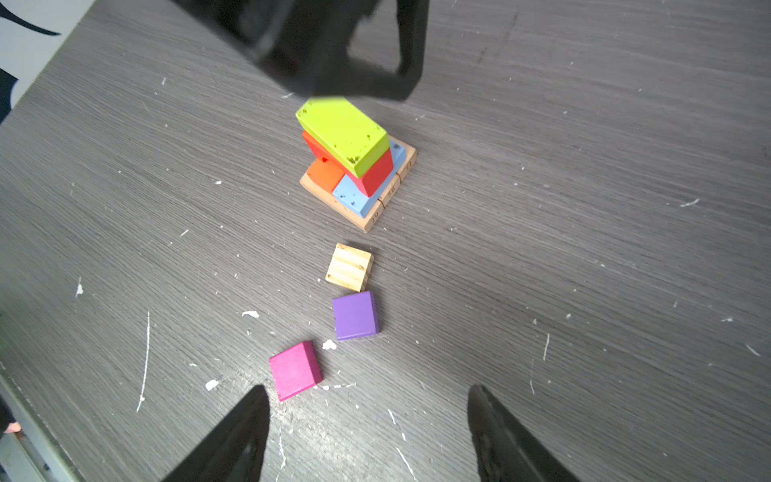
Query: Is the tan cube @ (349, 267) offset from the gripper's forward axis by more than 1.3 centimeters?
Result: Yep
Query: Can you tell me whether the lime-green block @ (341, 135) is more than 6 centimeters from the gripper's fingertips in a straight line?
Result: Yep
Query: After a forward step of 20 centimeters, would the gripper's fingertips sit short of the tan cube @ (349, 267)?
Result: Nope
